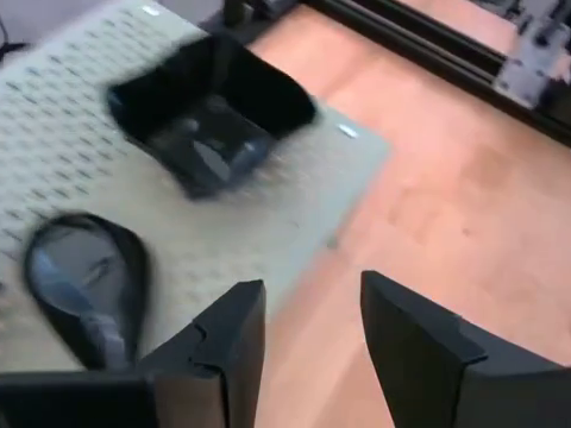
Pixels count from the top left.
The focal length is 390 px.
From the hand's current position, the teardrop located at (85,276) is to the left.
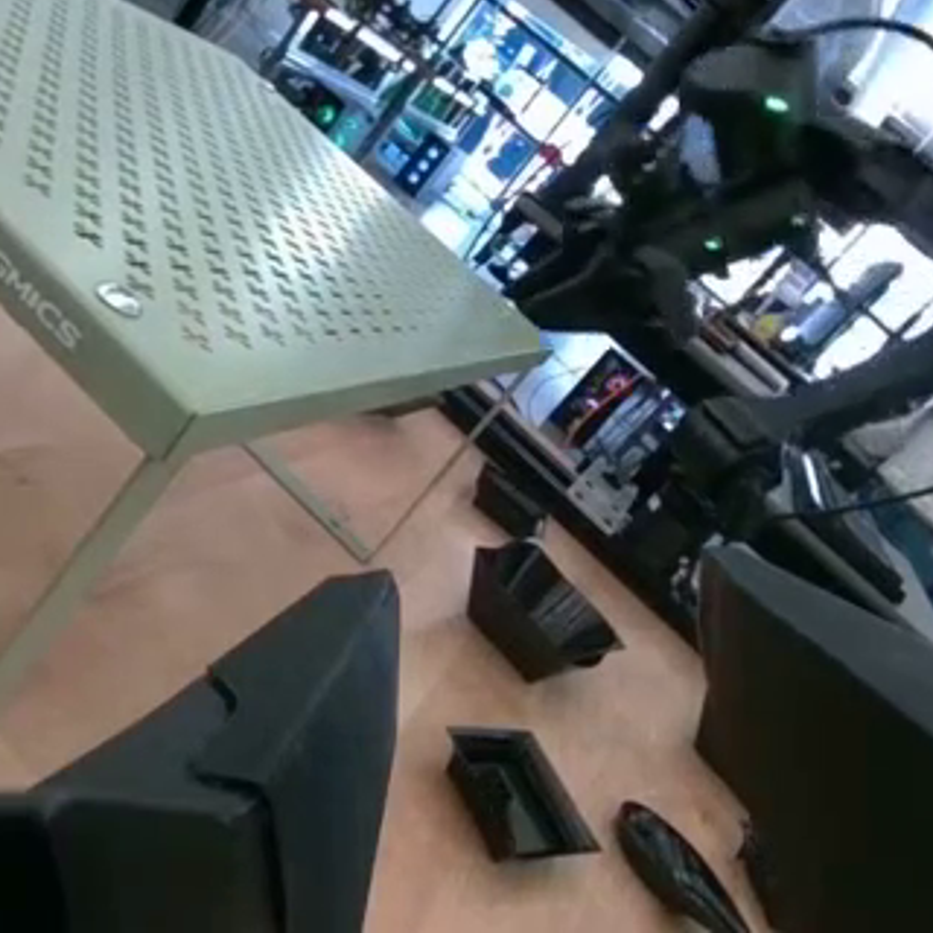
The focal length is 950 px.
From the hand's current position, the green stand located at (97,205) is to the left.
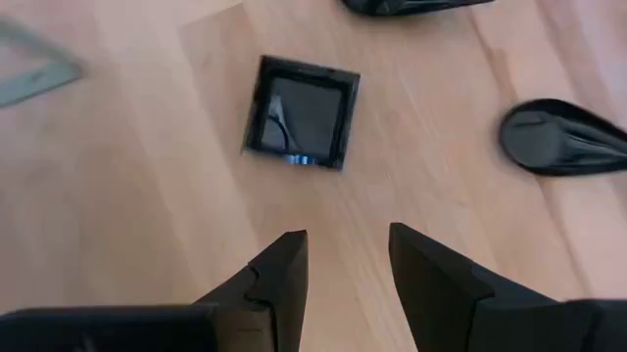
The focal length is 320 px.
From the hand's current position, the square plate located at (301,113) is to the left.
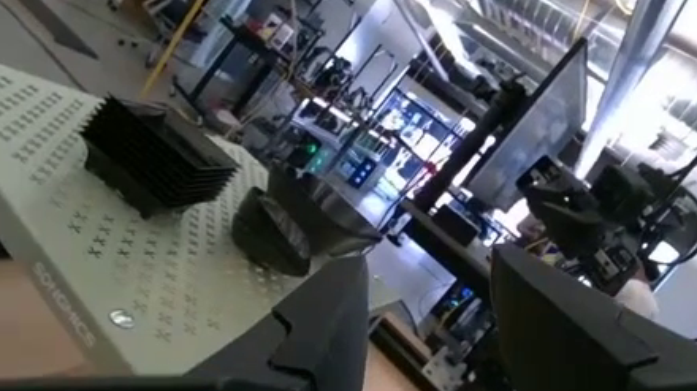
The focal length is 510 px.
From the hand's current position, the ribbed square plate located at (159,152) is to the left.
